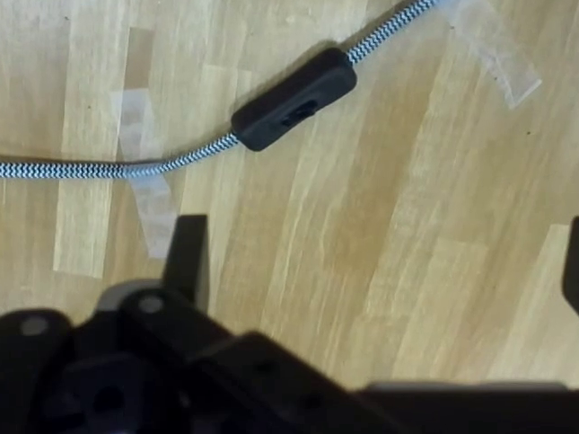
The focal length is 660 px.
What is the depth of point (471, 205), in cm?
32.2
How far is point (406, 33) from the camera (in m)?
0.286
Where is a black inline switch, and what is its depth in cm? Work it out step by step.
Position in the image: (321, 81)
Edge pixels: (236, 137), (350, 61)
Apparent size = √((350 − 236)² + (137 − 61)²) = 137 px
Actual size ≈ 5.9 cm
Distance = focal length × actual size ÷ apparent size = 660 × 5.9 ÷ 137 = 28.4 cm
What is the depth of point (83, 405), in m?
0.112
